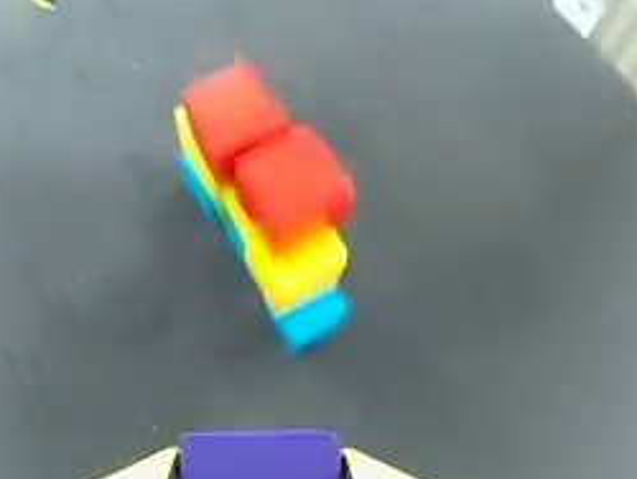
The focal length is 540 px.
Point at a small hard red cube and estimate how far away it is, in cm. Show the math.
Pixel: (294, 189)
Edges: (248, 215), (340, 161)
Span in the image = sqrt((340 - 248)**2 + (215 - 161)**2) = 107 px
Real span ~ 3.8 cm
Depth = focal length * real span / span in the image = 540 * 3.8 / 107 = 19.2 cm
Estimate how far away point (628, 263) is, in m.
0.302
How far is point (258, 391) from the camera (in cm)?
27.5
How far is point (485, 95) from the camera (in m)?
0.346
